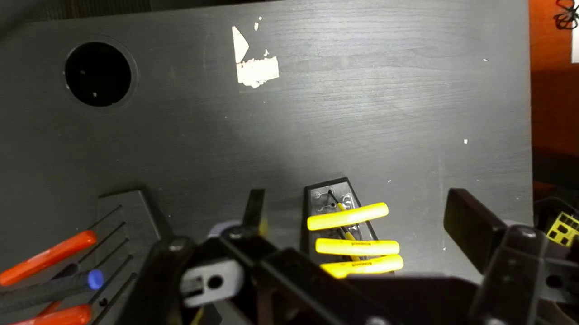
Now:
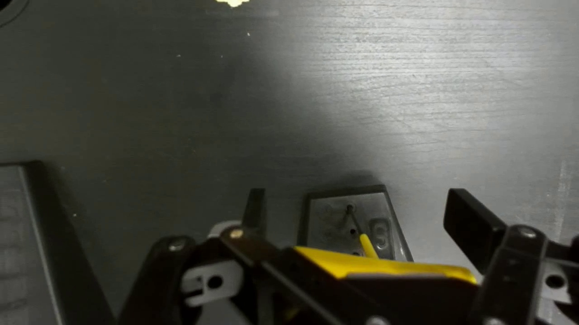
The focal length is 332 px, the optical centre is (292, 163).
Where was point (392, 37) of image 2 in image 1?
[343, 96]
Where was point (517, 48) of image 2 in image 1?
[408, 97]
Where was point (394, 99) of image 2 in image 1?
[347, 130]
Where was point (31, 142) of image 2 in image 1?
[140, 175]
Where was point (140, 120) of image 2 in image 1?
[205, 155]
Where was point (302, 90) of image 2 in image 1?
[297, 129]
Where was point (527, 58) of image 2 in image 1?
[414, 101]
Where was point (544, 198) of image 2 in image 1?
[432, 175]
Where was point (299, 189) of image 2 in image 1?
[300, 185]
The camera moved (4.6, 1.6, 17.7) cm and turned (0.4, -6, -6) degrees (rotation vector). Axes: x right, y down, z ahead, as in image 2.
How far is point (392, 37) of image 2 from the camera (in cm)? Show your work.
Match in image 1: (343, 96)
Lens distortion: small
With the camera's turn undone = (343, 96) rotated by (-0.4, 6, 6) degrees = (386, 105)
Parallax in y = 105 − 37 = 68 px
Pixels from centre = 105 − 163 = -58 px
Depth = (focal length × move down − pixels from centre × move ahead) / parallax = (332 × 1.6 − (-58) × 17.7) / 68 = (531.2 − (-1026.6)) / 68 = 1557.8 / 68 = 22.9 cm
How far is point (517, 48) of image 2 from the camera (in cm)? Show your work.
Match in image 1: (408, 97)
Lens distortion: small
With the camera's turn undone = (408, 97) rotated by (-0.4, 6, 6) degrees = (455, 111)
Parallax in y = 111 − 48 = 63 px
Pixels from centre = 111 − 163 = -52 px
Depth = (focal length × move down − pixels from centre × move ahead) / parallax = (332 × 1.6 − (-52) × 17.7) / 63 = (531.2 − (-920.4)) / 63 = 1451.6 / 63 = 23.0 cm
